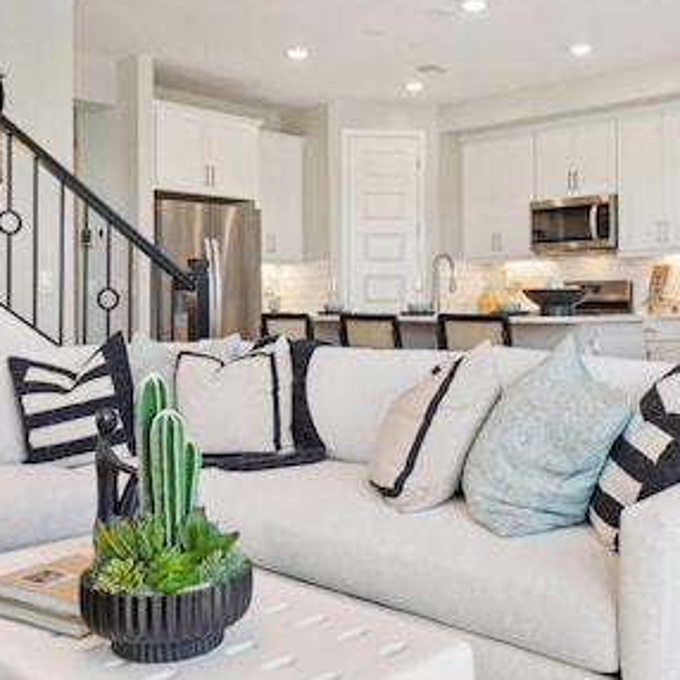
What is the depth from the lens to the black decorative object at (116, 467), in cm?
167.0
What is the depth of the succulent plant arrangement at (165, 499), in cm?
143.7
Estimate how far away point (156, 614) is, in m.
1.396
